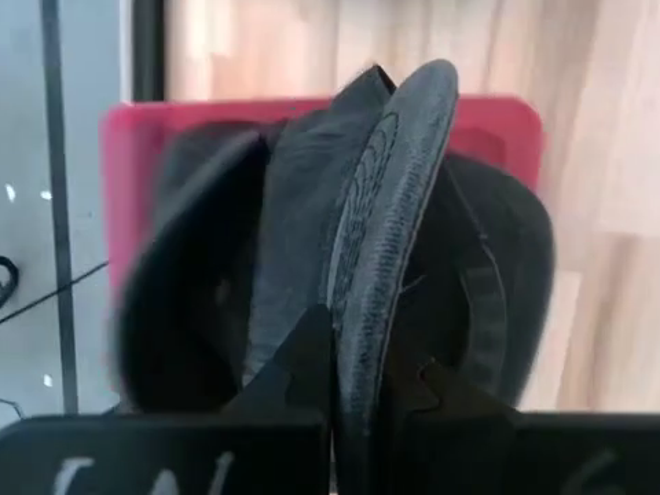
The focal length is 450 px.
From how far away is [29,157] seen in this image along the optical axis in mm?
1441

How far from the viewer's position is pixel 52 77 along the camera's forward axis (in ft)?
4.48

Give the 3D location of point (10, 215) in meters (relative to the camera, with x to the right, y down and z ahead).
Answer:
(-1.146, -0.116, 1.507)

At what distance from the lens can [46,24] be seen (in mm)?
1346

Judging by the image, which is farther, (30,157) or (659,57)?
(30,157)

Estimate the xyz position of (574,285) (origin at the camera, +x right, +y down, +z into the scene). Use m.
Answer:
(0.146, 0.023, 0.276)

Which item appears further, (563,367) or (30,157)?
(30,157)

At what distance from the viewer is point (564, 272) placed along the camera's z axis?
27.7cm

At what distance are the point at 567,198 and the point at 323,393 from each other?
0.830 feet

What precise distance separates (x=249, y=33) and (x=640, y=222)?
0.27m

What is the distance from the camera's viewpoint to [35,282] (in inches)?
60.14

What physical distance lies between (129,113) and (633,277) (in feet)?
1.06

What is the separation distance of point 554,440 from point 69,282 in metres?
1.72

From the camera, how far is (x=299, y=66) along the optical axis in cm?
30.0

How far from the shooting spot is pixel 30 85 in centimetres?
139.5

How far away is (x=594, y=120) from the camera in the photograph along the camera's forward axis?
25.9 centimetres

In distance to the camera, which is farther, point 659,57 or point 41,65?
point 41,65
